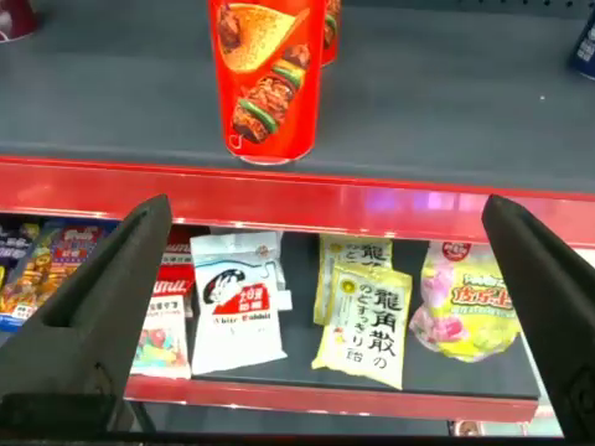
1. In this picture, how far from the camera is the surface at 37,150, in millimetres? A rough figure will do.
277
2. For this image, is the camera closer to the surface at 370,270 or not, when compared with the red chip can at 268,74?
no
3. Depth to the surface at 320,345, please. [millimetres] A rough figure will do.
620
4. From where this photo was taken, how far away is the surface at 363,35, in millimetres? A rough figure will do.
428
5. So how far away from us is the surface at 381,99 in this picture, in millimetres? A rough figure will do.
339
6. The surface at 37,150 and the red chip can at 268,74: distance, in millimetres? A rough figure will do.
174
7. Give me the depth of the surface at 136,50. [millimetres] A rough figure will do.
386
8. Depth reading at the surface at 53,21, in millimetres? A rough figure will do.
426
